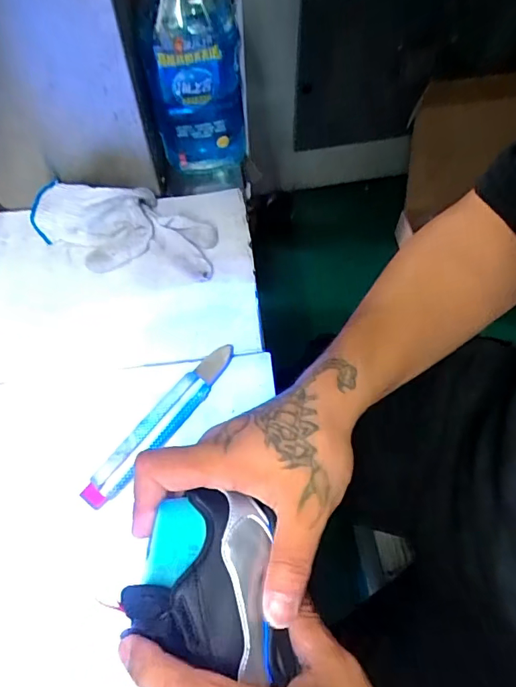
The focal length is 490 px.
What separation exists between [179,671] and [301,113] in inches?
45.69

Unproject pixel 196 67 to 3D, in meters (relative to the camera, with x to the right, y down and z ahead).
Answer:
(-0.054, -0.246, 0.431)

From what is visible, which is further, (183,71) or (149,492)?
(183,71)

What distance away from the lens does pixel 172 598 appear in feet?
0.862

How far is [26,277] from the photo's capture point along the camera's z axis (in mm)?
479

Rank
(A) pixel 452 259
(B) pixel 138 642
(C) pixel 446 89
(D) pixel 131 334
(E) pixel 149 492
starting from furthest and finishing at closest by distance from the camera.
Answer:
(C) pixel 446 89, (D) pixel 131 334, (A) pixel 452 259, (E) pixel 149 492, (B) pixel 138 642

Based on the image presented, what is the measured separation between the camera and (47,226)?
47.1cm

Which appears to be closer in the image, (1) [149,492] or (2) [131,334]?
(1) [149,492]

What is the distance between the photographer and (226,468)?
0.281 m

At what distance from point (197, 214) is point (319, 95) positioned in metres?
0.783

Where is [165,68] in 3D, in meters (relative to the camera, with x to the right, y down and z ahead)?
(-0.082, -0.243, 0.429)

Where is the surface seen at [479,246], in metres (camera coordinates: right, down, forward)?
(0.158, -0.069, 0.346)

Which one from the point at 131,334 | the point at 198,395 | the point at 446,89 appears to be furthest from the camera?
the point at 446,89

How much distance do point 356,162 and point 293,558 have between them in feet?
3.963

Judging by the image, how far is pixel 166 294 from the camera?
458mm

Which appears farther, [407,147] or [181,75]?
[407,147]

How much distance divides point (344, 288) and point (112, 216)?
949mm

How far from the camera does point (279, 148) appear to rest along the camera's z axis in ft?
3.946

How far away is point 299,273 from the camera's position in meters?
1.354

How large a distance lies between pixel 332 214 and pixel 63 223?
1114 millimetres

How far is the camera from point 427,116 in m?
1.129

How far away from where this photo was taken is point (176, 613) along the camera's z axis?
26.0 centimetres
